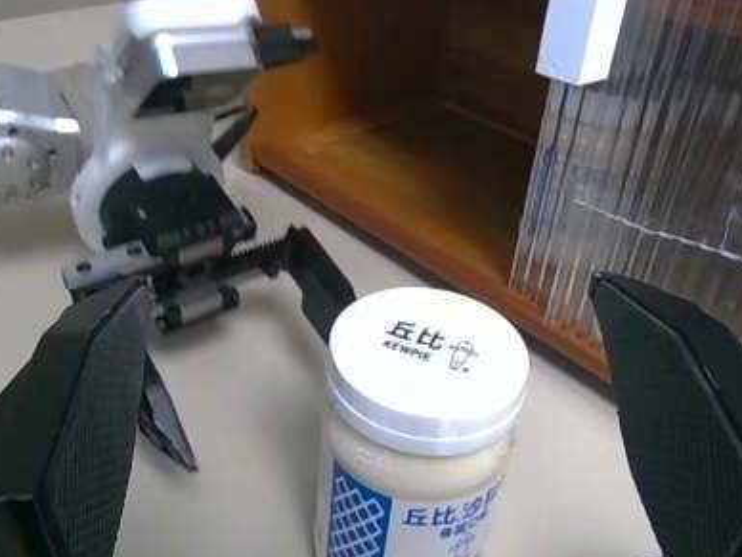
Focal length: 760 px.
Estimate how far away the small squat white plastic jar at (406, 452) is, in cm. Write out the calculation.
True size ≈ 5.0 cm
Edges: (324, 446), (505, 461)
Size in pixels = √((505 − 324)² + (461 − 446)²) = 182 px
Depth = focal length × true size ÷ size in pixels = 760 × 5.0 ÷ 182 = 20.9 cm
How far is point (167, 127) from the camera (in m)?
0.276
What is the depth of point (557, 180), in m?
0.302
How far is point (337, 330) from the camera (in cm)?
21.6
